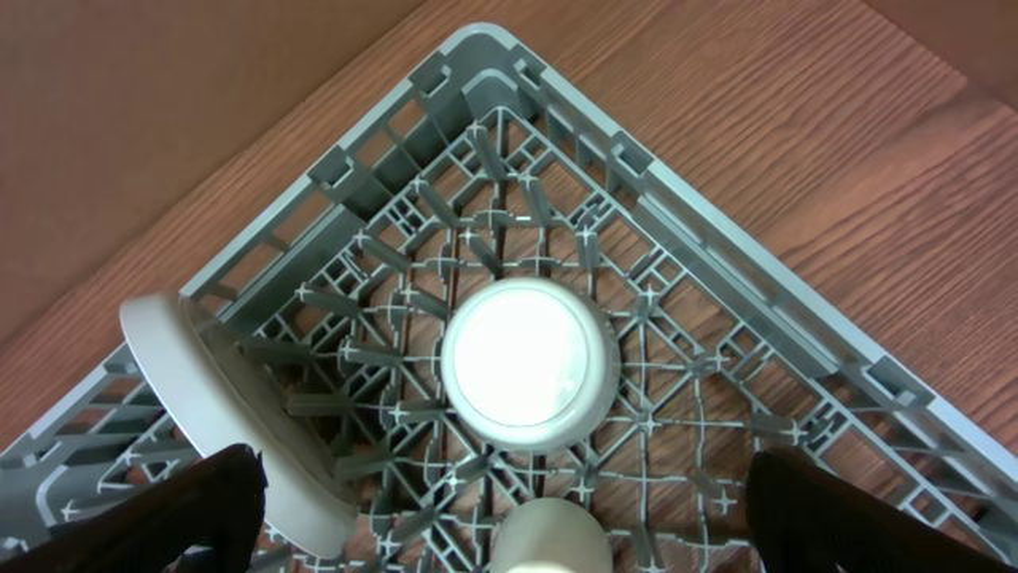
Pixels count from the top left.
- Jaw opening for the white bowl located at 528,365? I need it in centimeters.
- 10.6 cm
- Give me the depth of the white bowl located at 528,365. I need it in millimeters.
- 300 mm
